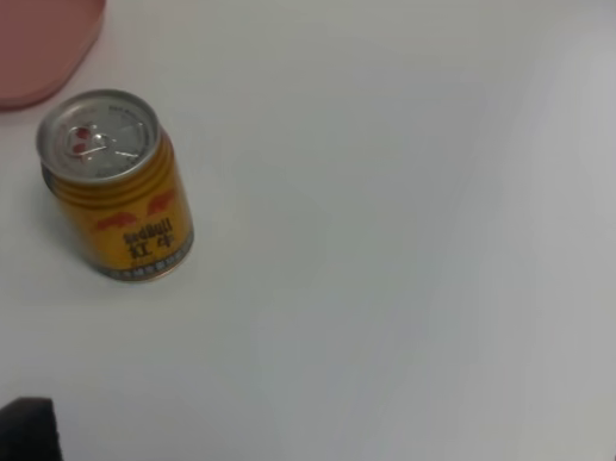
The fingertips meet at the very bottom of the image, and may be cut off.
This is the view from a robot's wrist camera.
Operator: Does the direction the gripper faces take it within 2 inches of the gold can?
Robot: nope
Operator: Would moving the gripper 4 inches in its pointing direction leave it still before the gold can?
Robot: yep
